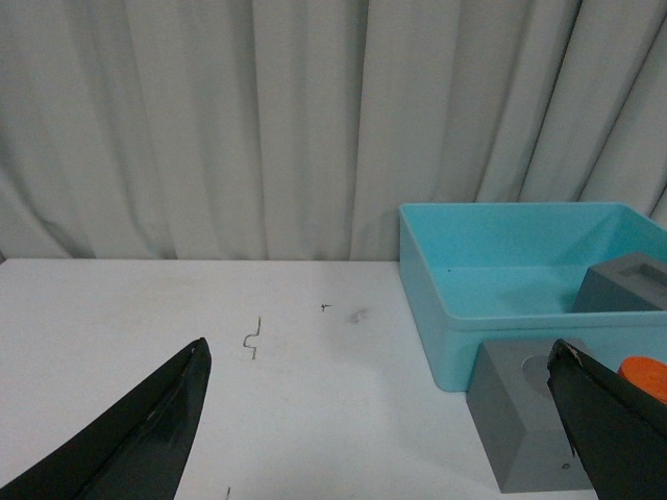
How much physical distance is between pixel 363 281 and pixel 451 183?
7.00 inches

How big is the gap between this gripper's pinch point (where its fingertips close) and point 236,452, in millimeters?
312

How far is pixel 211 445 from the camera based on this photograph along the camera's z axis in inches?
14.38

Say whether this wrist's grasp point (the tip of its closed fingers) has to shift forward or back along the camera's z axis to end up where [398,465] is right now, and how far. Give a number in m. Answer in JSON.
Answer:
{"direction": "forward", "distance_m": 0.249}

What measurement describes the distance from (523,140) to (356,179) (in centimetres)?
21.2

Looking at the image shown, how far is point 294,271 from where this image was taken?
23.57 inches

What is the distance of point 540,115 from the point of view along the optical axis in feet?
1.65

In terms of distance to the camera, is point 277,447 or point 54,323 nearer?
point 277,447

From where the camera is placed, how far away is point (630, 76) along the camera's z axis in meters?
0.48

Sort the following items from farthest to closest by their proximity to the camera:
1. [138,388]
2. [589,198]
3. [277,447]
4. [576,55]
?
[589,198] > [576,55] > [277,447] > [138,388]

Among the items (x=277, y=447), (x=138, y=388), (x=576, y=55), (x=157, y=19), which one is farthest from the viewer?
(x=576, y=55)

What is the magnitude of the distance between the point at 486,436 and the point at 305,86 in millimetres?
402

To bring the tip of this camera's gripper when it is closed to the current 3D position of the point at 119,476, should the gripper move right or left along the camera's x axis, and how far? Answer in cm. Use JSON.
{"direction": "left", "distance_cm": 4.3}

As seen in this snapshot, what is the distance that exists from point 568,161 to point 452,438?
38.0 centimetres

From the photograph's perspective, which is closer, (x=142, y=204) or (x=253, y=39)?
(x=253, y=39)

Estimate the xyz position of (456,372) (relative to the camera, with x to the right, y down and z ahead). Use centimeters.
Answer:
(11.8, 11.1, 39.5)

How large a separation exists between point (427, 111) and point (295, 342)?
0.31 metres

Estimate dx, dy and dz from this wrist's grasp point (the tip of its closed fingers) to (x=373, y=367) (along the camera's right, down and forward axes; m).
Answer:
(0.034, 0.097, 0.343)

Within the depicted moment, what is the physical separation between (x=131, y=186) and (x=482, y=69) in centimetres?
46.4

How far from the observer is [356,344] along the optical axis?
474 mm

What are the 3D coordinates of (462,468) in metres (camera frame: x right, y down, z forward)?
(0.109, 0.179, 0.348)

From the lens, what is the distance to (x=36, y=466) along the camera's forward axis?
63 mm

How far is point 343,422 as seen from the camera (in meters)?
0.39

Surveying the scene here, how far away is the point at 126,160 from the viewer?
0.53m

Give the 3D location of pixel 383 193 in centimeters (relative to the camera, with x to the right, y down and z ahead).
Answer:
(6.5, -8.2, 54.6)

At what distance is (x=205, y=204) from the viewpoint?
55.8 centimetres

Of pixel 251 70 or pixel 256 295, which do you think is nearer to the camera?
pixel 251 70
